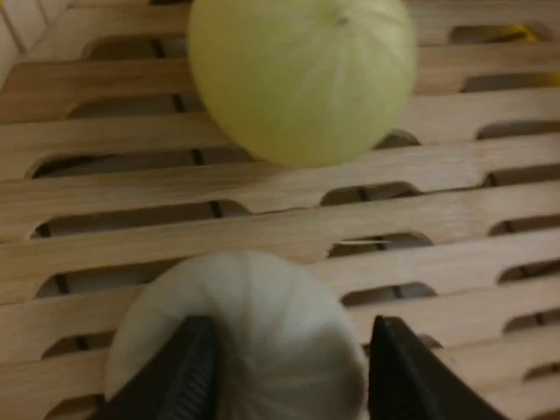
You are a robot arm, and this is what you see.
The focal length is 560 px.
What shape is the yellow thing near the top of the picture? It is round and domed.
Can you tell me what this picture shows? It shows a pale yellow bun-like object and a whitish pleated one on a slatted wooden surface, with two dark gripper fingers at the bottom edge.
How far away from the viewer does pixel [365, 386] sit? around 11.7 centimetres
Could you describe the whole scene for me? Two rounded, bun-like objects, one pale yellow and one off-white with pleats, rest on light wooden slats with gaps between them. Two dark, blurry gripper fingers reach in from the bottom, in front of the off-white one. A bit of something bright yellow peeks in at the upper right.
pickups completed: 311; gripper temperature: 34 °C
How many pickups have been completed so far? 311 pickups have been completed.
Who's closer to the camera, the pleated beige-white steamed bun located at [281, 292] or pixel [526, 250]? the pleated beige-white steamed bun located at [281, 292]
